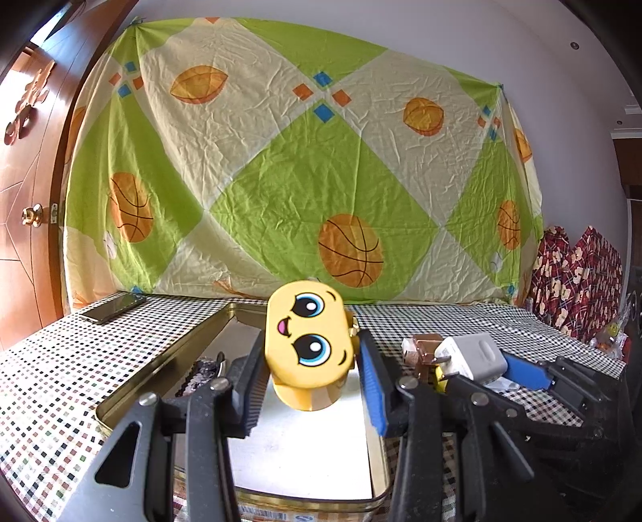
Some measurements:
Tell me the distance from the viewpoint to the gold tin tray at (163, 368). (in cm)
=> 19.4 centimetres.
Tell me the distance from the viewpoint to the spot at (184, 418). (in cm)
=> 6.4 centimetres.
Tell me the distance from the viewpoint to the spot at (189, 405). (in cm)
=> 6.2 centimetres.
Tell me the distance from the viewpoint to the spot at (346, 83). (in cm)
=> 44.6 centimetres.
